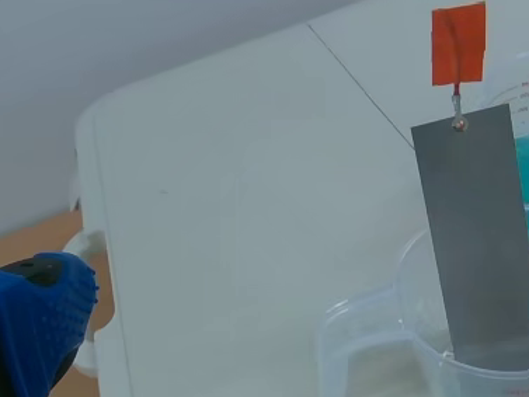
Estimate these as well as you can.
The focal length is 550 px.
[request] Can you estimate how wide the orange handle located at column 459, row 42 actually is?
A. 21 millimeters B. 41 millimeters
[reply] A. 21 millimeters
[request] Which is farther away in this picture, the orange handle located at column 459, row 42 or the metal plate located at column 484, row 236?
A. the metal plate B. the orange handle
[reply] A. the metal plate
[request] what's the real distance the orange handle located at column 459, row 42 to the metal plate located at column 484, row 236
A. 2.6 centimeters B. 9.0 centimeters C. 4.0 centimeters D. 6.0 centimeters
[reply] B. 9.0 centimeters
